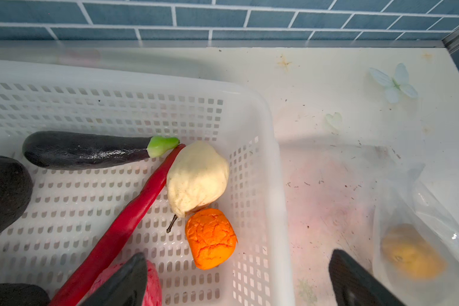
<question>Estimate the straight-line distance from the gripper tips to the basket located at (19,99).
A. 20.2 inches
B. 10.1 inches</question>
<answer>B</answer>
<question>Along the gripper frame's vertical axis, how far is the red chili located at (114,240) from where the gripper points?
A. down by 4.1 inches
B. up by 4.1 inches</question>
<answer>A</answer>
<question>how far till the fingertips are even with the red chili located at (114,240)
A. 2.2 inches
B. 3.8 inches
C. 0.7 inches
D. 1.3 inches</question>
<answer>B</answer>
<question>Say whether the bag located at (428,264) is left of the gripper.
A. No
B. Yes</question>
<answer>A</answer>
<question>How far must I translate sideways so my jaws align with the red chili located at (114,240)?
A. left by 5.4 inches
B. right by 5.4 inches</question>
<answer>A</answer>
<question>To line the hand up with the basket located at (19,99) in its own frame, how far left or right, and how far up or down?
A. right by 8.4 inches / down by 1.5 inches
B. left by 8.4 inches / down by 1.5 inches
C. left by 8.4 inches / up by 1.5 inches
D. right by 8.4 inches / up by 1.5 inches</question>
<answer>C</answer>
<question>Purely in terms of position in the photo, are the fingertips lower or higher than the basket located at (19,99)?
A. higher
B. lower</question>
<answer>B</answer>
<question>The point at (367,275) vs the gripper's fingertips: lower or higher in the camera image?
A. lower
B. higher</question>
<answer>A</answer>
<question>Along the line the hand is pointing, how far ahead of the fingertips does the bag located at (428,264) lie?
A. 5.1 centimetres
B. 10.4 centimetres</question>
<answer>B</answer>
